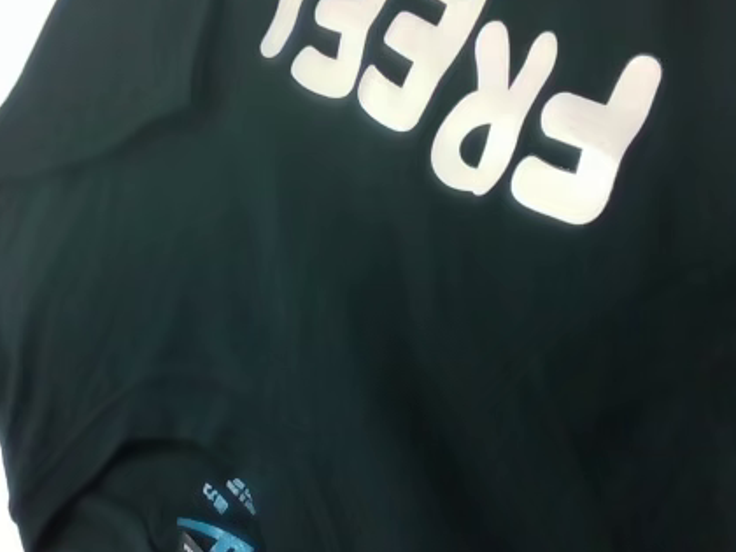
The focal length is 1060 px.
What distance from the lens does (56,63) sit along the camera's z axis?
0.504 m

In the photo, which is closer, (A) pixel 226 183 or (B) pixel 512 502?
(B) pixel 512 502

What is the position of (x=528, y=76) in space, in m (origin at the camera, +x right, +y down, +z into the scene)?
(0.046, -0.057, 0.304)

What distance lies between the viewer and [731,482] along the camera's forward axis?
23.3 cm

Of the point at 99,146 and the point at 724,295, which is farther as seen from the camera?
the point at 99,146

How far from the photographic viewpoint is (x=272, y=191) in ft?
1.219

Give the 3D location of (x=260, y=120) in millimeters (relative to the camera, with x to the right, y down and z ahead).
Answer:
(-39, -57, 388)

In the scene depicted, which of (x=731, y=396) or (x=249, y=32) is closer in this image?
(x=731, y=396)

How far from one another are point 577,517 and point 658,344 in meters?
0.046

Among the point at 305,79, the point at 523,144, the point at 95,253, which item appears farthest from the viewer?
the point at 95,253

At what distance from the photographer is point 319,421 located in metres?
0.324

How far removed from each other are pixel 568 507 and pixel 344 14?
0.635 feet

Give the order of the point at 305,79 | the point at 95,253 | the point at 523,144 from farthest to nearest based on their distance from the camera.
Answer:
the point at 95,253
the point at 305,79
the point at 523,144

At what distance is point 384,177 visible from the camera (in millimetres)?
333

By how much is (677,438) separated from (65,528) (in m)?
0.248

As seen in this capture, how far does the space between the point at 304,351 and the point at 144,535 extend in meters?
0.092

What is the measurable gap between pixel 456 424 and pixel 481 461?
1.3 centimetres

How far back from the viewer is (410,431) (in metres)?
0.298

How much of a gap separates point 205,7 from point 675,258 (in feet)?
0.811

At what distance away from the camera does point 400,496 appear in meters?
0.295

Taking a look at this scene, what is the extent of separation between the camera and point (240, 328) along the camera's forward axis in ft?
1.188

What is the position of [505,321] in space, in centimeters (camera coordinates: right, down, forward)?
(3.7, 1.2, 28.5)

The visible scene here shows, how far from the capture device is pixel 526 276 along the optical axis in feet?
0.934
